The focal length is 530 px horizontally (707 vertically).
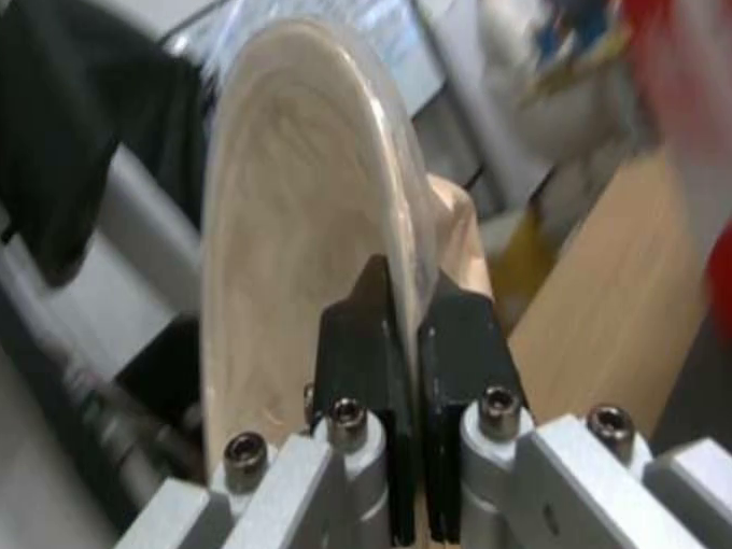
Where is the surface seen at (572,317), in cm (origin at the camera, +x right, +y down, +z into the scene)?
(13.3, 2.1, 34.5)

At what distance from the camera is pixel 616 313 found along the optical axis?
0.316 m

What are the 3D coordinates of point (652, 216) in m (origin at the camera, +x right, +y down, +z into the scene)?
(0.184, -0.028, 0.341)

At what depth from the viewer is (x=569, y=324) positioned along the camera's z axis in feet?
1.122

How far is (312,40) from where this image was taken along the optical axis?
136 millimetres

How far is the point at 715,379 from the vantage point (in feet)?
0.783

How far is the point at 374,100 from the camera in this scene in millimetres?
122

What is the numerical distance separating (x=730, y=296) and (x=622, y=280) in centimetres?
8.4

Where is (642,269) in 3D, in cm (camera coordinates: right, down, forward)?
(16.6, -0.2, 32.0)

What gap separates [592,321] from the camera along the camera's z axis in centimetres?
32.8

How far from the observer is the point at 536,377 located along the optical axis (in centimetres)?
33.6

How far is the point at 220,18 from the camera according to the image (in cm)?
216.1

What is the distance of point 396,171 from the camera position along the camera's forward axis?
11.7cm
